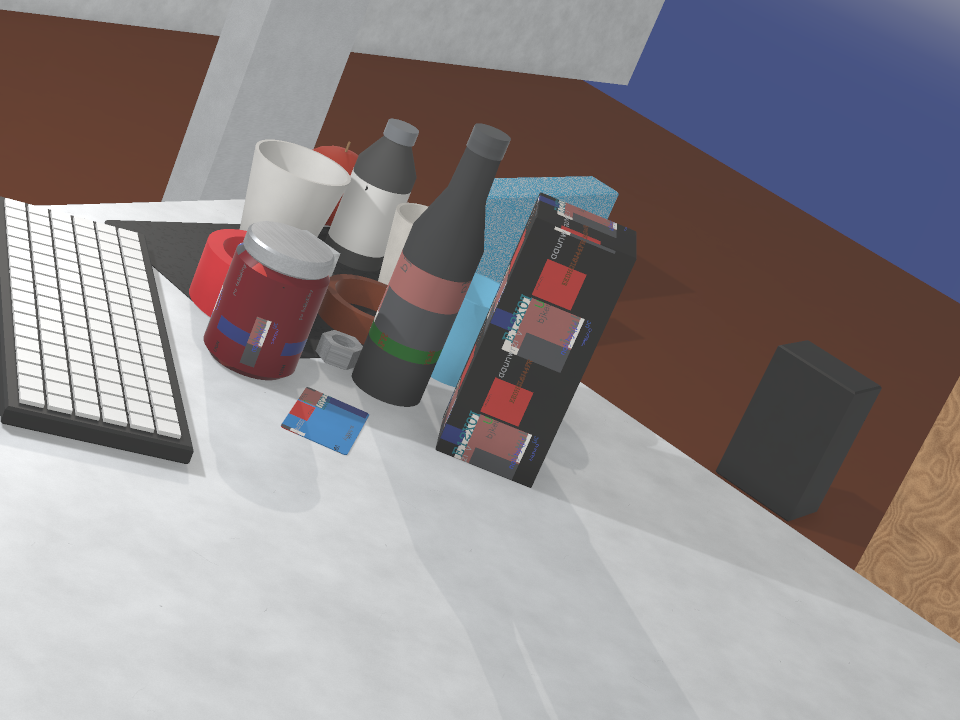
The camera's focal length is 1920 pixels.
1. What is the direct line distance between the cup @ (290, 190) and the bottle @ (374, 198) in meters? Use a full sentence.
distance from the cup @ (290, 190) to the bottle @ (374, 198) is roughly 0.10 m
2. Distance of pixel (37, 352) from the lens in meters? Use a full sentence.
Looking through the camera, pixel (37, 352) is about 1.34 m away.
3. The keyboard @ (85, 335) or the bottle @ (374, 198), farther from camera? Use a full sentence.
When the keyboard @ (85, 335) and the bottle @ (374, 198) are compared by camera distance, the farther is the bottle.
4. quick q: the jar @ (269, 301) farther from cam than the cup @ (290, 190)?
No
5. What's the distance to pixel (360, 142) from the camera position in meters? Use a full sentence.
The z-distance from the camera to pixel (360, 142) is 5.08 m.
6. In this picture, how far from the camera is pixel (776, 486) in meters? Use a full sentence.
The camera is separated from pixel (776, 486) by 3.91 m.
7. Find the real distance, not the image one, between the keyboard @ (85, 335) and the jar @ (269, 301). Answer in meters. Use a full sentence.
The keyboard @ (85, 335) and the jar @ (269, 301) sit about 0.14 m from each other.
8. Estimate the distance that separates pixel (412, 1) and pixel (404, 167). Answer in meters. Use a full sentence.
Taking depth into account, pixel (412, 1) and pixel (404, 167) are 4.30 m apart.
